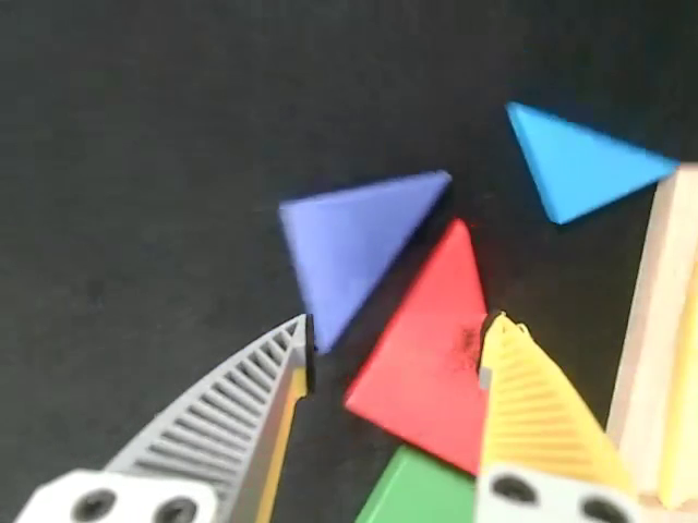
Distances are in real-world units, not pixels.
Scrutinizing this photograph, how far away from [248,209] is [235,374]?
0.189 ft

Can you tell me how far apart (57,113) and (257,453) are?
0.367ft

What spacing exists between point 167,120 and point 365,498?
0.14 meters

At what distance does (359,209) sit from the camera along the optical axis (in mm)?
137

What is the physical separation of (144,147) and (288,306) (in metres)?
0.06

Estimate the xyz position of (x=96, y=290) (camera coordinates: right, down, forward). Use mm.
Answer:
(-75, 11, 156)

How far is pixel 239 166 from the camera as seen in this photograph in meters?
0.14

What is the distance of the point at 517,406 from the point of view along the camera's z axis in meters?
0.10

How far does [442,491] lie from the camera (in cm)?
16.0

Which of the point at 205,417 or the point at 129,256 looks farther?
the point at 129,256

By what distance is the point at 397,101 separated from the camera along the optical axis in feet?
0.44

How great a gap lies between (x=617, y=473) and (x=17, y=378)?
6.88 inches

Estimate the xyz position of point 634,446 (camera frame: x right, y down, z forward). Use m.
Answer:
(0.093, 0.060, 0.156)

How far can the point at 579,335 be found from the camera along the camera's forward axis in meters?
0.15

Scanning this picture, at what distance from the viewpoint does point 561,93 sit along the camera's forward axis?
0.437ft

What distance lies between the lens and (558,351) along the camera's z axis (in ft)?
0.51

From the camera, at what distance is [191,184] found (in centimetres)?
14.4

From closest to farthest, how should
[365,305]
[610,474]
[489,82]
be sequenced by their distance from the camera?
[610,474], [489,82], [365,305]

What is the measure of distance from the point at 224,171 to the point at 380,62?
53 mm

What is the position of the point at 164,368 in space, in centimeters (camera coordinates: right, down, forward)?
(-5.6, 3.7, 16.2)

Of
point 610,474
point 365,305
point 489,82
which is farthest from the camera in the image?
point 365,305

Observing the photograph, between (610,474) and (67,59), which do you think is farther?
(67,59)
